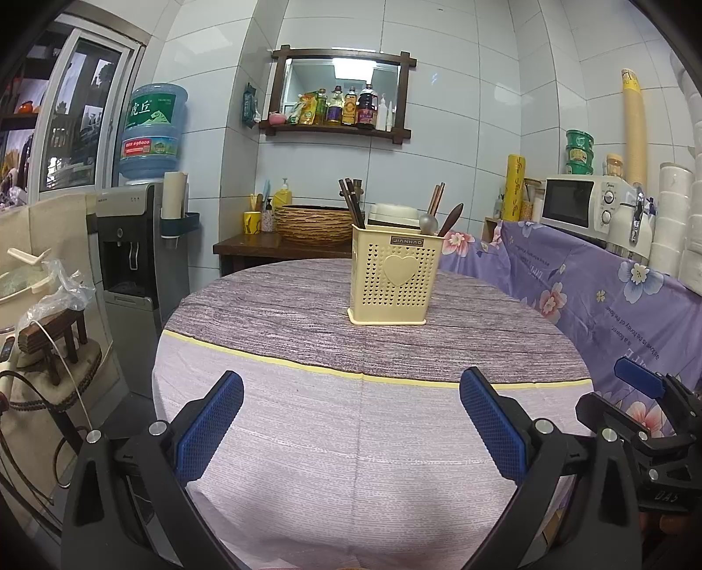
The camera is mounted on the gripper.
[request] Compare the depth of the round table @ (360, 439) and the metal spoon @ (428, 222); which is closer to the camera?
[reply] round table
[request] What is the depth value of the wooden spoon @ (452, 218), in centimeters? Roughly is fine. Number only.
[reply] 39
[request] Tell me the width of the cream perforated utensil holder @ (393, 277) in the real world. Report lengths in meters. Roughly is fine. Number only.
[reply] 0.14
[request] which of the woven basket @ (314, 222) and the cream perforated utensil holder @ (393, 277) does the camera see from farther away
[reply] woven basket
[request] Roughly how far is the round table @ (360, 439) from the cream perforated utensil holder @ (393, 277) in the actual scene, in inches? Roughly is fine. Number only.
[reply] 10
